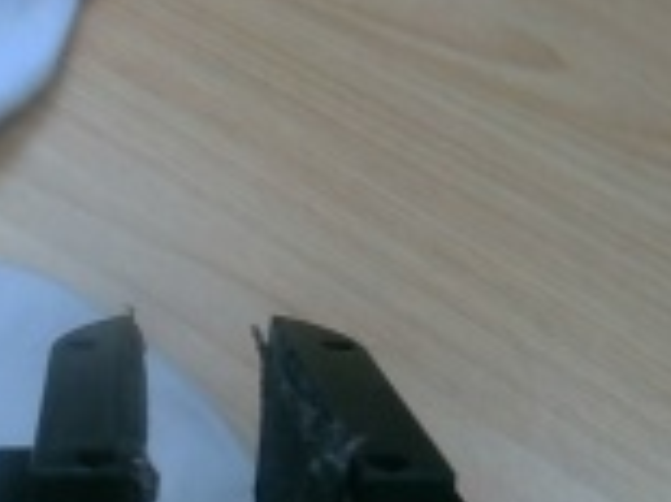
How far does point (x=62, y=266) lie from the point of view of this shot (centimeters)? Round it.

19 cm

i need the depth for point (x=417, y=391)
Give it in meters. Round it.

0.20 m

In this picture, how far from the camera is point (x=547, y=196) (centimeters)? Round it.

23 cm

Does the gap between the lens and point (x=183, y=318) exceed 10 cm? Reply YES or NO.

YES

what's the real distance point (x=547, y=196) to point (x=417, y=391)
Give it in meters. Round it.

0.06 m

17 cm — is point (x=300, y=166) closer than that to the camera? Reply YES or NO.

NO

